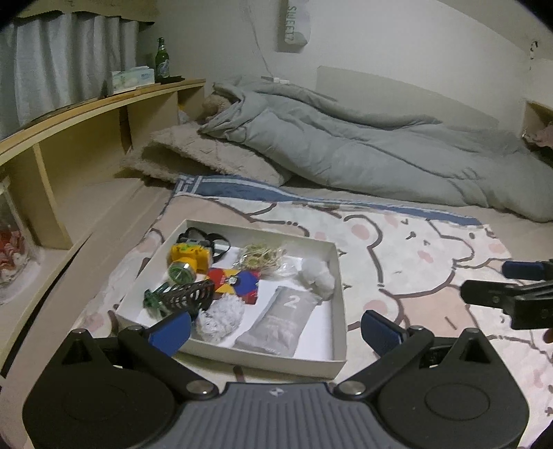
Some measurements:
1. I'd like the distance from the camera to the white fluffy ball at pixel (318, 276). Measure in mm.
Looks like 447 mm.
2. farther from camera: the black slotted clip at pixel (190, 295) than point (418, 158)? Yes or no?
no
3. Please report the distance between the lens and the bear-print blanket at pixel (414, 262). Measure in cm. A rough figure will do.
53 cm.
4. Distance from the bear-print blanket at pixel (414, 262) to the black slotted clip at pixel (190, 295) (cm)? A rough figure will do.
My estimate is 47 cm.
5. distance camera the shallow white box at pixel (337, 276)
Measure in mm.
Approximately 446 mm.
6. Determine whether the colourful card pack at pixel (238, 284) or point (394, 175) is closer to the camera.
That's the colourful card pack at pixel (238, 284).
